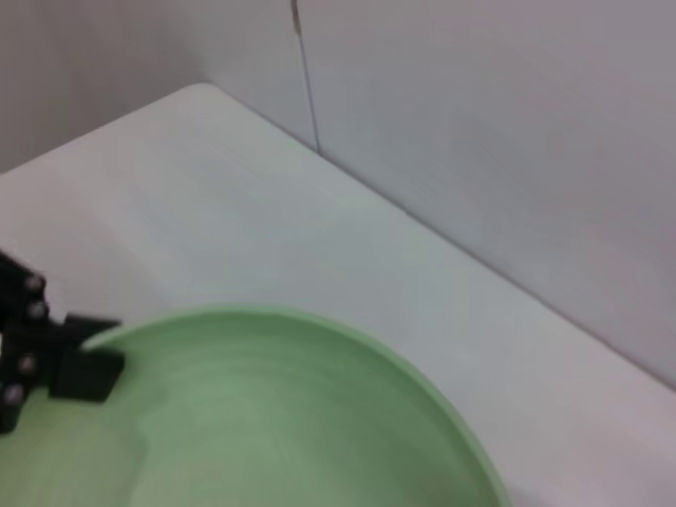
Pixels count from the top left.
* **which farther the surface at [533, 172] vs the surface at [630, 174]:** the surface at [533, 172]
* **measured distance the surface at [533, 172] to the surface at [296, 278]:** 199 mm
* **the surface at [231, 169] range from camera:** 602 mm
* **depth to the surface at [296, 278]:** 495 mm
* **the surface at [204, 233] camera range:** 543 mm
